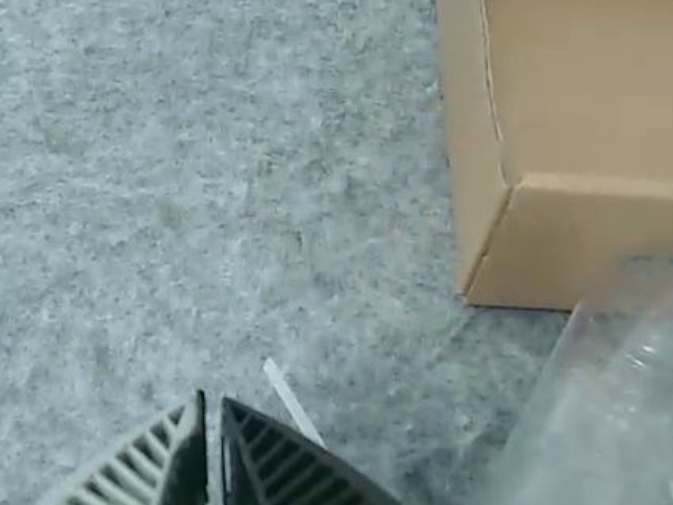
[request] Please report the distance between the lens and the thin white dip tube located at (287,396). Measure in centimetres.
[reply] 17.9 centimetres from the camera.
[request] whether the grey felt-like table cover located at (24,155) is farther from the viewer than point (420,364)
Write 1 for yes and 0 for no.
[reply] 1
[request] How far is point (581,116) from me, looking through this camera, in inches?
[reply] Point (581,116) sits about 9.7 inches away.
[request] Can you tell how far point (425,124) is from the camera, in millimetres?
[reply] Roughly 232 millimetres.
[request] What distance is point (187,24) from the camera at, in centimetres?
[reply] Estimated at 25.4 centimetres.
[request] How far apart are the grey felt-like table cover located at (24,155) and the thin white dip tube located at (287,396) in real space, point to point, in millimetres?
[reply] That's roughly 117 millimetres.
